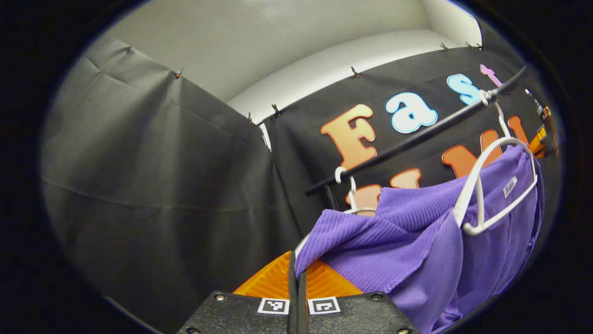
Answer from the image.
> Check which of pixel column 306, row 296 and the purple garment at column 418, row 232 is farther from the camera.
Between pixel column 306, row 296 and the purple garment at column 418, row 232, the greater distance from the camera belongs to the purple garment at column 418, row 232.
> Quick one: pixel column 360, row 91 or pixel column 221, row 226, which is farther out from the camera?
Looking at pixel column 221, row 226 and pixel column 360, row 91, the one further back is pixel column 360, row 91.
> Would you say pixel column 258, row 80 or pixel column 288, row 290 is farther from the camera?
Comparing pixel column 288, row 290 and pixel column 258, row 80, the more distant object is pixel column 258, row 80.
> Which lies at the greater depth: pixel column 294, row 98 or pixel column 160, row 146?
When pixel column 294, row 98 and pixel column 160, row 146 are compared by camera distance, the farther is pixel column 294, row 98.
